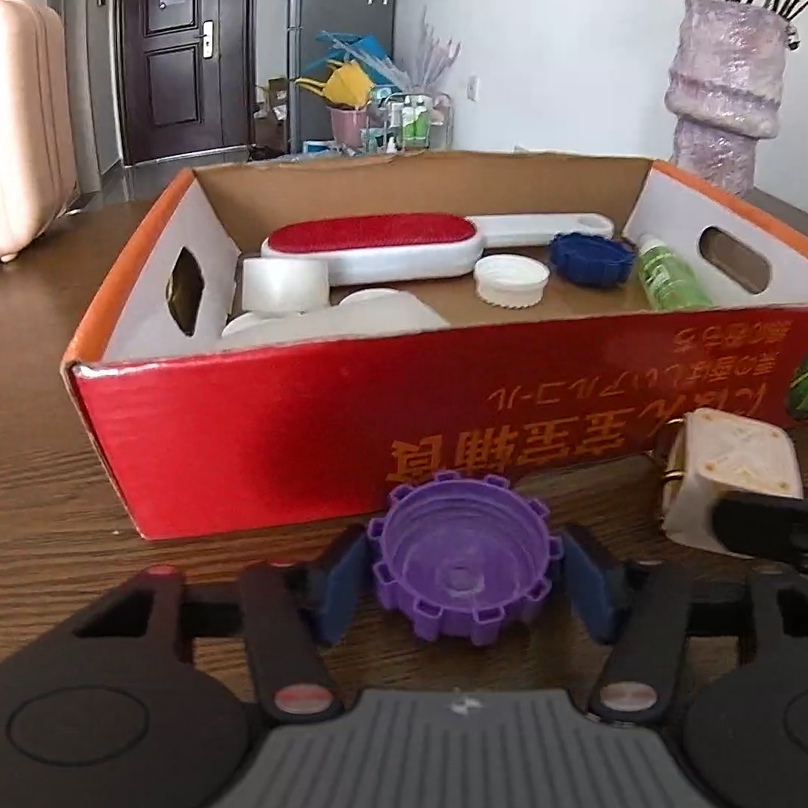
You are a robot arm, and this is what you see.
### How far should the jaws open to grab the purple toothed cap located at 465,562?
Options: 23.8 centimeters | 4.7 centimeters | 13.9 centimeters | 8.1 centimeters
4.7 centimeters

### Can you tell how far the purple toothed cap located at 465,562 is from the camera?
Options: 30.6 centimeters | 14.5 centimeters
14.5 centimeters

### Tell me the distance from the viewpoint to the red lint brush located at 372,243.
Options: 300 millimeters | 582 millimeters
300 millimeters

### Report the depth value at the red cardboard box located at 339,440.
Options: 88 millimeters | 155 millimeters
155 millimeters

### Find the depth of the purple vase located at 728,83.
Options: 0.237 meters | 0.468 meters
0.468 meters

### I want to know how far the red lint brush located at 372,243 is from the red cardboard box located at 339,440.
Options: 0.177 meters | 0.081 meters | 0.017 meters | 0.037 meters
0.177 meters

